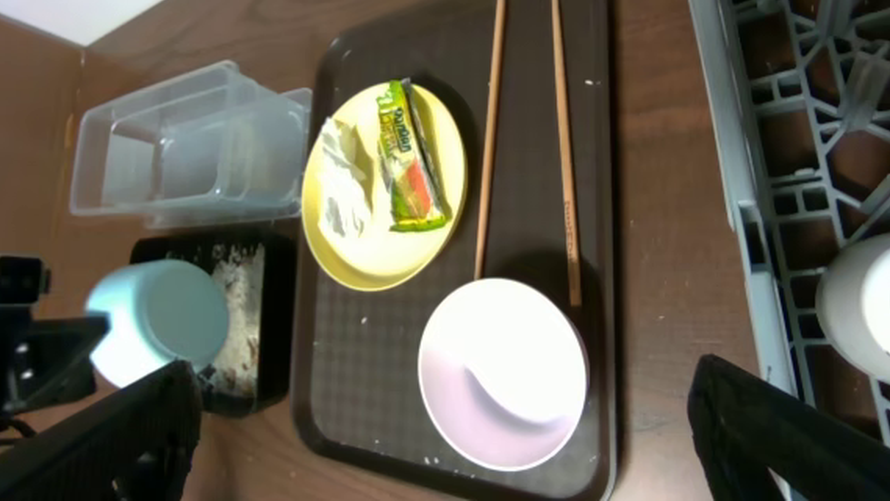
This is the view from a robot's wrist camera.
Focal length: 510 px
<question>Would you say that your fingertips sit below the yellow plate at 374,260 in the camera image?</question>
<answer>yes</answer>
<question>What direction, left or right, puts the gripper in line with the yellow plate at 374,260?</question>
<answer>left</answer>
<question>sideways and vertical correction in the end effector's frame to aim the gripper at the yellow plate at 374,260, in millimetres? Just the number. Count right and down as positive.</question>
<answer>-56, 153</answer>
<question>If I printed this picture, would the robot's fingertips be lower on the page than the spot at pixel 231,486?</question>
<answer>no</answer>
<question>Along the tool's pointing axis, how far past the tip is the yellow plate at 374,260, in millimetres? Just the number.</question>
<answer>325</answer>
